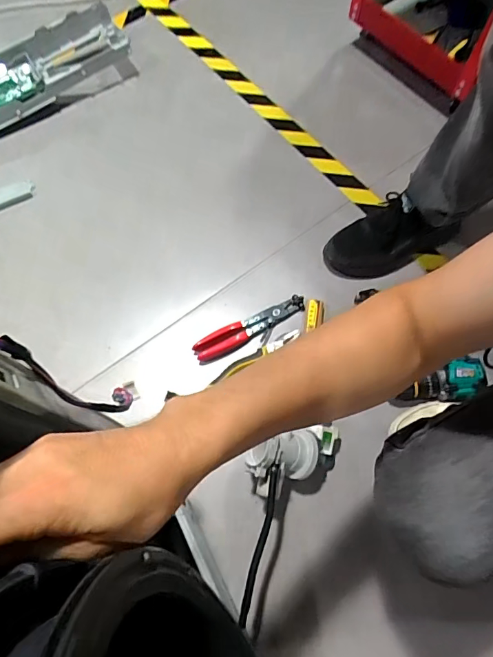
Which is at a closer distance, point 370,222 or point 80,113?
point 370,222

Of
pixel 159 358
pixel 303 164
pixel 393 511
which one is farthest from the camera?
pixel 303 164

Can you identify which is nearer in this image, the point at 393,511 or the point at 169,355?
the point at 393,511

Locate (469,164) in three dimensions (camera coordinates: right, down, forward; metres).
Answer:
(0.284, -0.208, 0.563)

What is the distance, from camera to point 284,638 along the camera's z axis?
62.9cm

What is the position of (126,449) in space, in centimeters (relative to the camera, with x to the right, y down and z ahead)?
(-6.7, 6.7, 24.6)

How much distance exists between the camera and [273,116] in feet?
3.286

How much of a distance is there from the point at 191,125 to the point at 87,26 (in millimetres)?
330

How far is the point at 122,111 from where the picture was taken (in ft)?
3.284

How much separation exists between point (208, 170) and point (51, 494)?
3.050 ft

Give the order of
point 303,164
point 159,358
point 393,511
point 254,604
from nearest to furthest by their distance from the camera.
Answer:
point 393,511 < point 254,604 < point 159,358 < point 303,164

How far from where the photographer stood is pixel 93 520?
0.214 metres

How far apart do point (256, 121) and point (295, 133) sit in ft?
0.310

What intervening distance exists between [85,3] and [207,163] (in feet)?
2.114

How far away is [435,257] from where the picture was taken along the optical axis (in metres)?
0.846

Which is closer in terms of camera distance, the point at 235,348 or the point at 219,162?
the point at 235,348

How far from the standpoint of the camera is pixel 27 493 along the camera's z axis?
0.680ft

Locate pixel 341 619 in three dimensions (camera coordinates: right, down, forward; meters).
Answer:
(0.137, 0.421, 0.641)

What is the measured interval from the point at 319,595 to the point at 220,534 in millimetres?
169

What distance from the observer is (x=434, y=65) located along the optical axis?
106.0 centimetres

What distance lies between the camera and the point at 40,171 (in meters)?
0.985

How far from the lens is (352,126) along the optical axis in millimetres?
1145

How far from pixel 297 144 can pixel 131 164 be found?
386 millimetres
